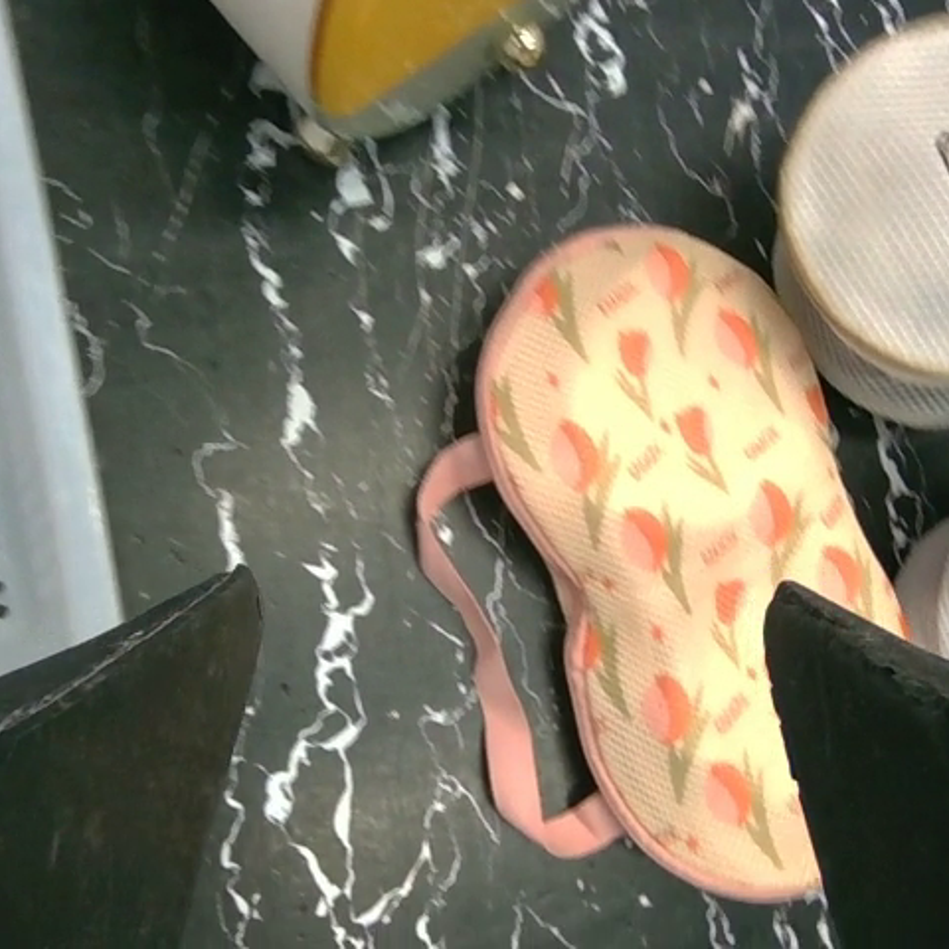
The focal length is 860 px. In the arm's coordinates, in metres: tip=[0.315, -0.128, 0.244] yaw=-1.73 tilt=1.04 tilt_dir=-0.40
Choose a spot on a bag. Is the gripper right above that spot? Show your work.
Bag: at (653, 455)
Where the gripper would land: (319, 587)
Offset right in the picture ≈ 0.133 m
Offset up in the picture ≈ 0.057 m
Picture right, in the arm's axes = (cos(yaw), sin(yaw)) = (cos(-1.73), sin(-1.73)) = (-0.159, -0.987)
Picture up, in the arm's axes = (-sin(yaw), cos(yaw)) = (0.987, -0.159)
Move = offset right × picture right + offset up × picture up = 0.133 × (-0.159, -0.987) + 0.057 × (0.987, -0.159) = (0.035, -0.140) m
Target = tip + move = (0.315, -0.128) + (0.035, -0.140) = (0.350, -0.268) m
Distance to move = √(0.035² + (-0.140)²) = 0.144 m
Lined up (within 0.02 m)? 0.144 ≥ 0.02, so no
